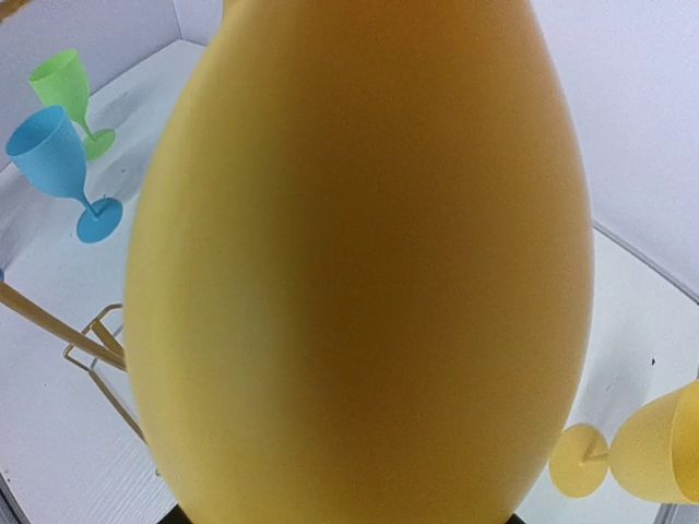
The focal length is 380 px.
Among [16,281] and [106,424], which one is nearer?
[106,424]

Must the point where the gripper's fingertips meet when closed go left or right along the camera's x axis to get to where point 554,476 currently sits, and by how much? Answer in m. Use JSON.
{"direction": "right", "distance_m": 0.201}

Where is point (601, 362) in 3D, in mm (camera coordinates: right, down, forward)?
(282, 109, 332)

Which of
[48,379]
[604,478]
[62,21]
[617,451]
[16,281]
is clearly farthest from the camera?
[62,21]

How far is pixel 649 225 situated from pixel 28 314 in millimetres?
633

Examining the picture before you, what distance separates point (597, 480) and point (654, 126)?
383 mm

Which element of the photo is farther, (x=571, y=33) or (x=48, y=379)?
(x=48, y=379)

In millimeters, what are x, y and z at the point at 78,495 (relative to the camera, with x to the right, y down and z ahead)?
(-265, 233, 261)

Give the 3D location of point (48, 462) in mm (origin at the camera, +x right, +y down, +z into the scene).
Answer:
(-311, 212, 274)

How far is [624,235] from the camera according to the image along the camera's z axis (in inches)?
16.69

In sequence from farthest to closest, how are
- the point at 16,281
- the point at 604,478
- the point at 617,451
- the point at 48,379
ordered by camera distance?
the point at 16,281 > the point at 48,379 > the point at 604,478 > the point at 617,451

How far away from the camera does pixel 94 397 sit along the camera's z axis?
315 millimetres

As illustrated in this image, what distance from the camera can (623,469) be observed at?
0.601 feet

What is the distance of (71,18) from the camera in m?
0.464

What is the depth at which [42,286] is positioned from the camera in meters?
0.379

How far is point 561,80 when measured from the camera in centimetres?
34.5

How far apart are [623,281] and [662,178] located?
13.9 centimetres

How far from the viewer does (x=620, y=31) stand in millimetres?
257

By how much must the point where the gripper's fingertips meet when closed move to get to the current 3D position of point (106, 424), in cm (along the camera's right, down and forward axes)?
(-23.6, 11.0, 20.9)

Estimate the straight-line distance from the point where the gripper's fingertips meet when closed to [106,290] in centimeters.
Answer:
39.4

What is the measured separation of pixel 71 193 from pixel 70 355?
0.601ft

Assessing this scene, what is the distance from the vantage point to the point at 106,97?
1.919 ft

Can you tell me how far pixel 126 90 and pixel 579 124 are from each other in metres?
0.755

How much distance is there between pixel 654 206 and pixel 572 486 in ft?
1.153

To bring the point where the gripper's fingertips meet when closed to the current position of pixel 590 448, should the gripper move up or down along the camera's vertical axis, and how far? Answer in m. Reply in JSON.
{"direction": "down", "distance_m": 0.132}

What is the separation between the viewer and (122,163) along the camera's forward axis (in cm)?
48.4

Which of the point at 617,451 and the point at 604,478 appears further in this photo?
the point at 604,478
